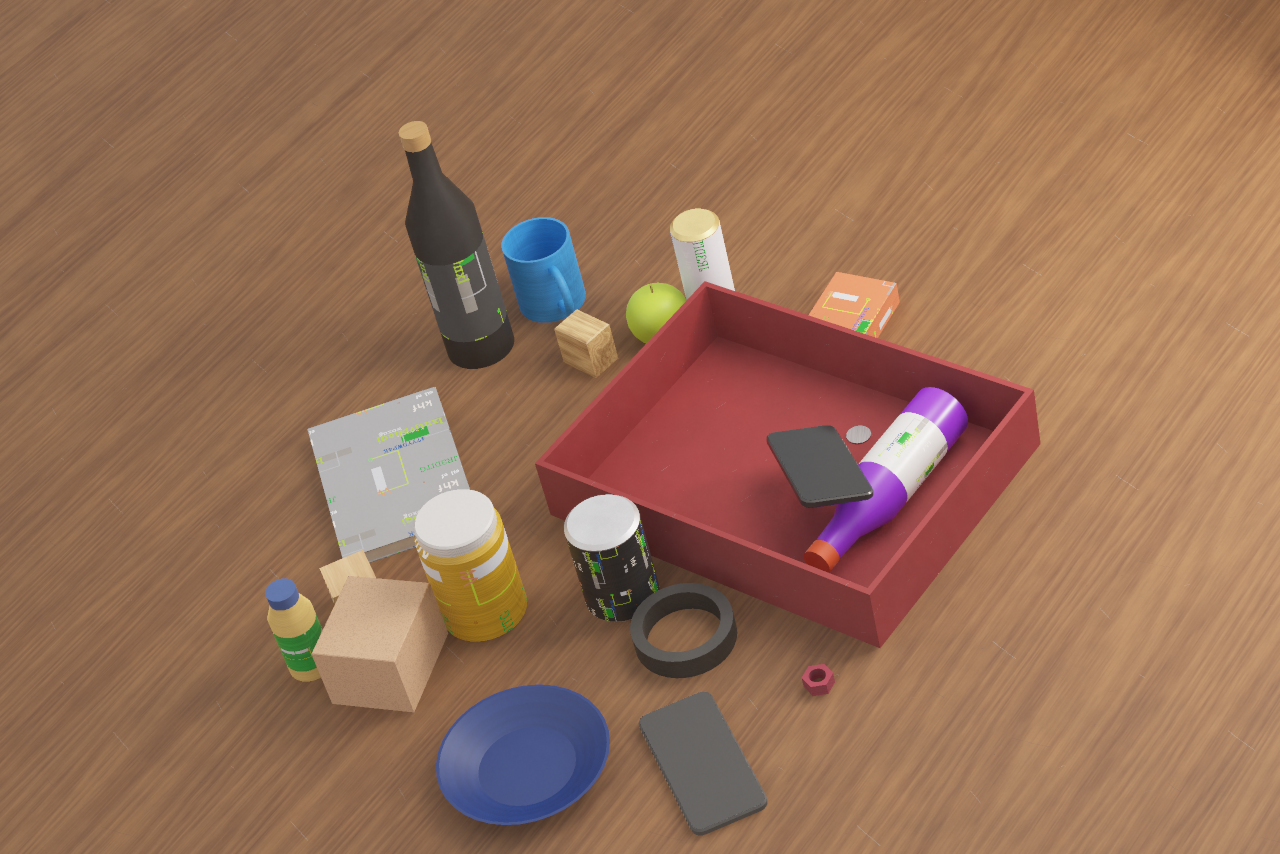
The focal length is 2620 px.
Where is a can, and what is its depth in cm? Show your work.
Pixel: (610, 556)
Edges: (594, 497), (630, 619)
Size in the image = √((630 − 594)² + (619 − 497)²) = 127 px
Physical size ≈ 12.5 cm
Depth = focal length × physical size ÷ size in the image = 2620 × 12.5 ÷ 127 = 257.9 cm
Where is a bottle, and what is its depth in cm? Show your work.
Pixel: (453, 259)
Edges: (415, 254), (482, 234)
Size in the image = √((482 − 415)² + (254 − 234)²) = 70 px
Physical size ≈ 7.4 cm
Depth = focal length × physical size ÷ size in the image = 2620 × 7.4 ÷ 70 = 277.0 cm
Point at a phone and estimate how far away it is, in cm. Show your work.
Pixel: (702, 763)
Edges: (666, 781), (738, 745)
Size in the image = √((738 − 666)² + (781 − 745)²) = 80 px
Physical size ≈ 7.4 cm
Depth = focal length × physical size ÷ size in the image = 2620 × 7.4 ÷ 80 = 242.3 cm
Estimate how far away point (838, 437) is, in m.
2.598
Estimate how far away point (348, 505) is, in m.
2.719
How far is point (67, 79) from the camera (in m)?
3.436
